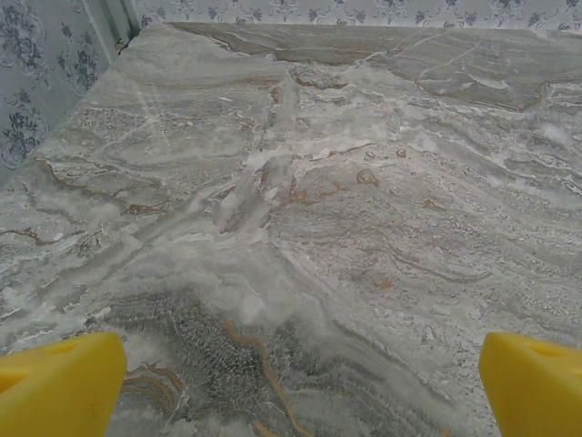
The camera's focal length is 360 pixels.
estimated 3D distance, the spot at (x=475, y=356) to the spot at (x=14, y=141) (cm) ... 38.9
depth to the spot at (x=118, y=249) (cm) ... 19.8
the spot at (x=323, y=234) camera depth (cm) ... 19.9
